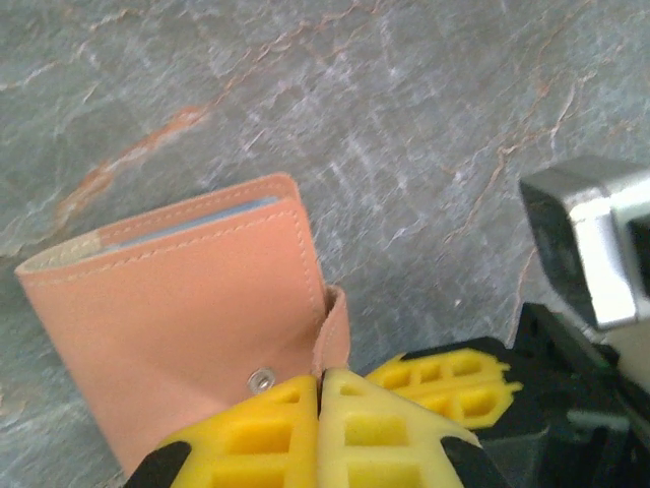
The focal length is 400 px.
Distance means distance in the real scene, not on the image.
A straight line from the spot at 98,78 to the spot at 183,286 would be 6.5 centimeters long.
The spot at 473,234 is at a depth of 20.5 centimeters.
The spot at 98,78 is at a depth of 11.2 centimeters.
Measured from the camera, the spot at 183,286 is 10.1 centimeters away.
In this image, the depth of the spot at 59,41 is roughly 10.6 centimeters.
